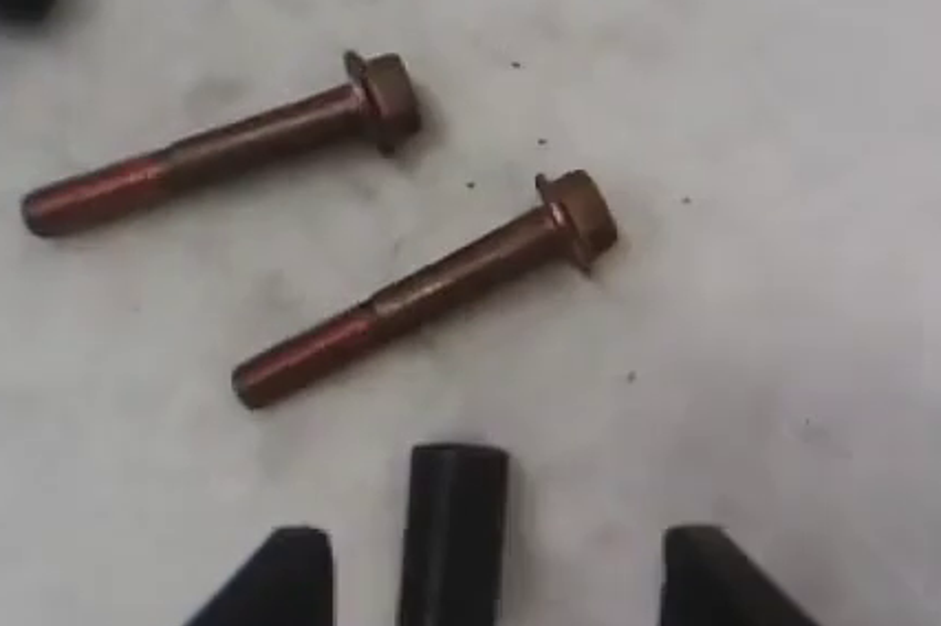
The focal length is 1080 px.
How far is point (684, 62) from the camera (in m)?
0.210
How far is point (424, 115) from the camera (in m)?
0.208
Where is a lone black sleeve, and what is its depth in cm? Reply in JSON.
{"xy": [452, 547], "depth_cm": 18.9}
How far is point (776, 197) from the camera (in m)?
0.208
